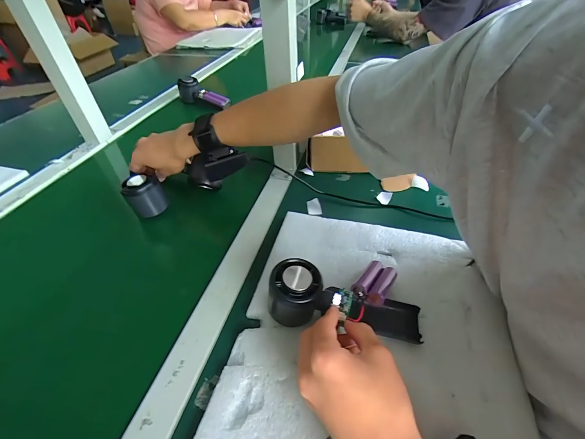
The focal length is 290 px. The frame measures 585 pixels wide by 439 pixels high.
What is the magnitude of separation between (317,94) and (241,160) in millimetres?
152

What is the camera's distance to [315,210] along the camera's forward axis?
0.472 meters

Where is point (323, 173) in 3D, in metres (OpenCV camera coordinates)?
(0.058, -0.086, 0.541)

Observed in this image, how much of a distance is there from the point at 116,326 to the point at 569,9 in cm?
73.0

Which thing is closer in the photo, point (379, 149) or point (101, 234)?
point (379, 149)

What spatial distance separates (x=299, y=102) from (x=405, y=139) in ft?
0.518

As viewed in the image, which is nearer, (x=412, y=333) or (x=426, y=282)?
(x=412, y=333)

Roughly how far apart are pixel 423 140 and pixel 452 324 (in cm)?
19.7

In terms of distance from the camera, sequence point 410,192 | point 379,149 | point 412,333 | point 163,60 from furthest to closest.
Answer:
point 163,60 > point 410,192 > point 379,149 > point 412,333

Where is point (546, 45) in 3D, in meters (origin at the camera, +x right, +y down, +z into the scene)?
(0.160, -0.110, 0.182)

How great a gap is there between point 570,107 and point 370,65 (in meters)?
0.196

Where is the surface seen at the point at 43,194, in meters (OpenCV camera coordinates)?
(-0.438, -0.044, 0.519)

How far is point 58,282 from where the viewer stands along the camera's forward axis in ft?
1.807

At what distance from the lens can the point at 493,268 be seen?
29.6cm

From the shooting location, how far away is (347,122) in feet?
1.080

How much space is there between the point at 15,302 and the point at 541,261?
2.438 feet

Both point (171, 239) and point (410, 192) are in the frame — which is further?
point (171, 239)

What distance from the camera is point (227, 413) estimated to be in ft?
0.859

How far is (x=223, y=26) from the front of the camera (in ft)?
4.873

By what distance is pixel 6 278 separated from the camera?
513 mm

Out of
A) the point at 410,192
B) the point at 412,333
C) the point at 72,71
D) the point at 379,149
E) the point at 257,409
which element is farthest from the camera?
the point at 72,71

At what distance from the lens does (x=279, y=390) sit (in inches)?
10.85

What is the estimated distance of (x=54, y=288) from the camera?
1.793 feet
